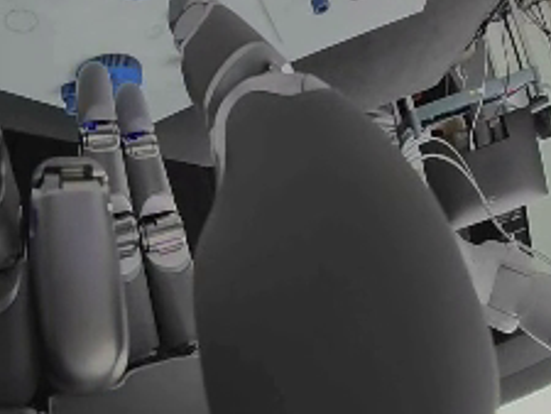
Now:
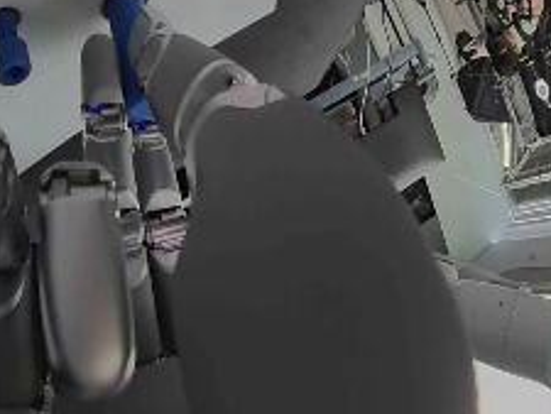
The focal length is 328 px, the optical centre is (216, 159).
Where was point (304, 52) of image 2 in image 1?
[433, 49]
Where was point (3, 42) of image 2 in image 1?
out of view
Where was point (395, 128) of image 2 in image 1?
[503, 151]
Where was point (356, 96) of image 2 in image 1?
[469, 111]
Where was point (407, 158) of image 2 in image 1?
[511, 182]
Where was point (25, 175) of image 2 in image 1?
hidden
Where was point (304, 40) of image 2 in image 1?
[435, 37]
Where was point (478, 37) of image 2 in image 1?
out of view
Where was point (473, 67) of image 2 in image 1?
out of view
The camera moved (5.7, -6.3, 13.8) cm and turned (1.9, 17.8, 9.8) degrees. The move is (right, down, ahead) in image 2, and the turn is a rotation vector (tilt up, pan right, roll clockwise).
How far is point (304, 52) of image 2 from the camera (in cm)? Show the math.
Match in image 1: (433, 49)
Lens distortion: too large to triangulate
Depth by eye: about 38.7 cm
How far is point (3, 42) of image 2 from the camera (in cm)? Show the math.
Match in image 1: out of view, so can't triangulate
Depth by eye: about 9.5 cm
